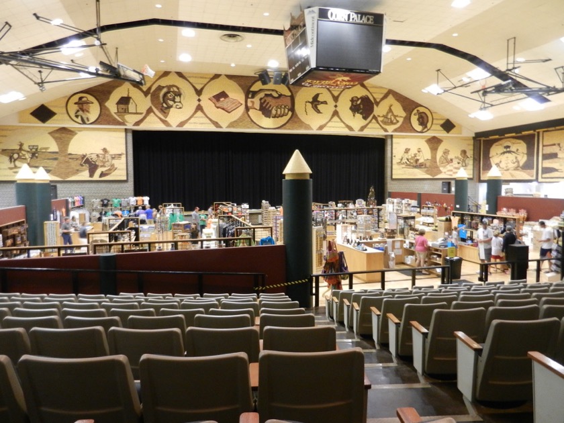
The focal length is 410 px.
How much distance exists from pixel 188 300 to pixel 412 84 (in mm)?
19980

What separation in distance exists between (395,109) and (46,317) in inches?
917

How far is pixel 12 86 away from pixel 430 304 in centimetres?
1639

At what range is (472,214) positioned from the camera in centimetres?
1487

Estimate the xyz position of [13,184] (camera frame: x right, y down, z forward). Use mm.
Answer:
(-12265, -1210, 18688)

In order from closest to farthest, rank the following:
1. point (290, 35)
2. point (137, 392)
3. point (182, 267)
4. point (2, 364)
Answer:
1. point (2, 364)
2. point (137, 392)
3. point (182, 267)
4. point (290, 35)

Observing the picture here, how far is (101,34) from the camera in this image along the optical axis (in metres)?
13.9

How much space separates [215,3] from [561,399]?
12.7 m

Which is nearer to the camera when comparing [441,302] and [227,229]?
[441,302]

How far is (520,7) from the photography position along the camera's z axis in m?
12.4

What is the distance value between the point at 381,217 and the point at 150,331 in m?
18.1

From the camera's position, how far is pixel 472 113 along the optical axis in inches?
878

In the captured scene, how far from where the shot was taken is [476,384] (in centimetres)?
285

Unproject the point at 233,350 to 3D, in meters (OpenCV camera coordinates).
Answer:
(-0.33, 0.95, 2.79)

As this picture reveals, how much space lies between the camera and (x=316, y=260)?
12.0 metres

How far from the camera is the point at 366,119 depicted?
23531mm

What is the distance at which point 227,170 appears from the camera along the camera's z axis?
85.1ft

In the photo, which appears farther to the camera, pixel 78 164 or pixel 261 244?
pixel 78 164

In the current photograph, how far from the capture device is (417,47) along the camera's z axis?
16641mm

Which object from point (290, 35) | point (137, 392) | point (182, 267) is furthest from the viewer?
point (290, 35)

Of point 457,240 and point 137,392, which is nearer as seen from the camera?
point 137,392

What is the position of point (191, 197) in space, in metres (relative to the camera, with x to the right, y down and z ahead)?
(-5.60, -0.85, 25.23)

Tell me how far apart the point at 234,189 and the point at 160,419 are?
2439 cm
